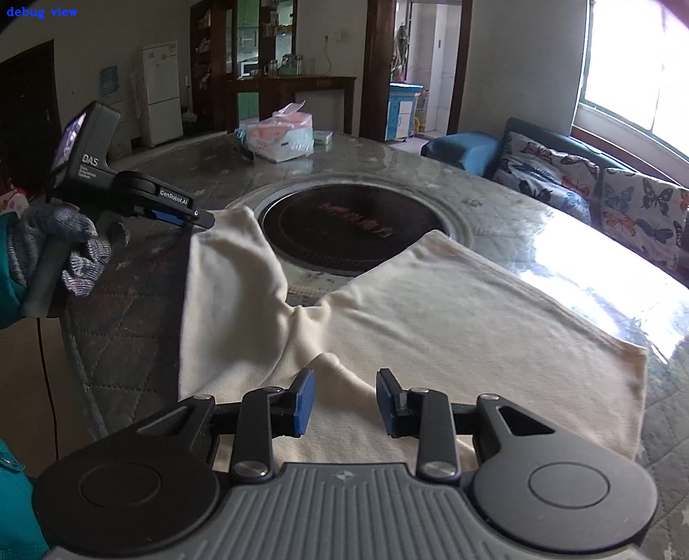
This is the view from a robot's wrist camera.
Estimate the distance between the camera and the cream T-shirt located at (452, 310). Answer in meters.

About 0.26 metres.

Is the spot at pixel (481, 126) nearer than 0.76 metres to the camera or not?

No.

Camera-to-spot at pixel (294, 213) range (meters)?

About 0.40 metres.

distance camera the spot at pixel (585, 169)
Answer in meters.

About 1.33 metres.

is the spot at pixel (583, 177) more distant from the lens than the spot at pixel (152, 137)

No.

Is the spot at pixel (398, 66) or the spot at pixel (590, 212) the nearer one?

The spot at pixel (590, 212).

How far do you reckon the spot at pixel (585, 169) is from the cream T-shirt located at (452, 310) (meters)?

About 1.82 metres.

